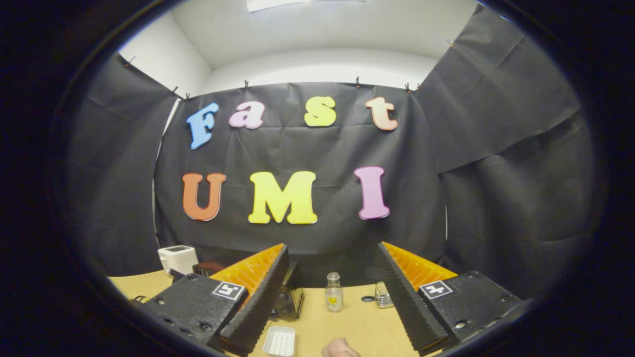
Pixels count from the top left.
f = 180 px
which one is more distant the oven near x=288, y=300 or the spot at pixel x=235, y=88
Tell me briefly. The spot at pixel x=235, y=88 sits farther back.
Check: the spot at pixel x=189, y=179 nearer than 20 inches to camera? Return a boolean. false
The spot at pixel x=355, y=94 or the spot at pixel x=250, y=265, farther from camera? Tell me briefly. the spot at pixel x=355, y=94
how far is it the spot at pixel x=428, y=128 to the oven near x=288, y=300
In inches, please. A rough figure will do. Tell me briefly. About 49 inches.
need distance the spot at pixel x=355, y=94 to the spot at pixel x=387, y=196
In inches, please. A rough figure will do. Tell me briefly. Estimated: 31 inches.
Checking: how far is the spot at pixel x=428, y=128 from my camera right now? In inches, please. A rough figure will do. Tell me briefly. The spot at pixel x=428, y=128 sits about 37 inches away.
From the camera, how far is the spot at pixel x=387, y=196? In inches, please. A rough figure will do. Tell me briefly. Around 34 inches.
